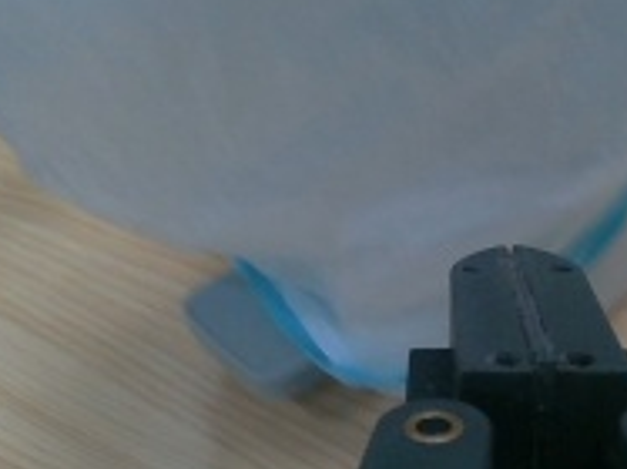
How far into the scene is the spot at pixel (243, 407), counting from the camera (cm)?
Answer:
28.6 cm
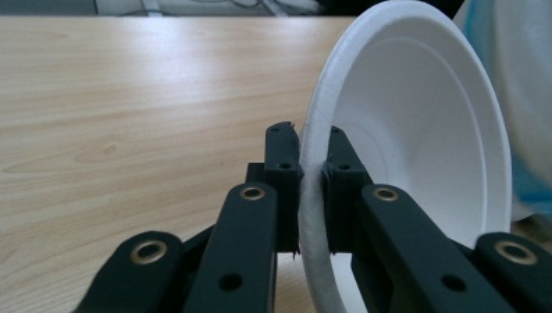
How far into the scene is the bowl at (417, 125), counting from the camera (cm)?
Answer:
18.6 cm
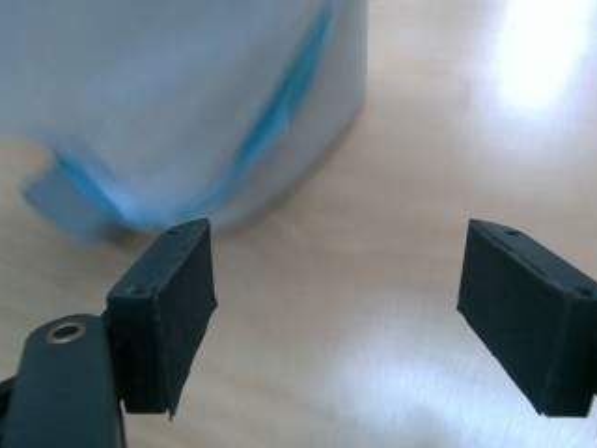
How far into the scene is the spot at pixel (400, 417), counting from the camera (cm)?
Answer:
14.7 cm
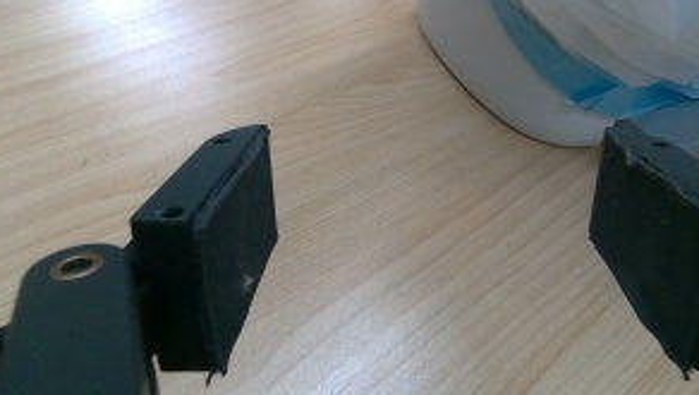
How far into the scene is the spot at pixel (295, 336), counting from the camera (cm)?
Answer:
21.0 cm
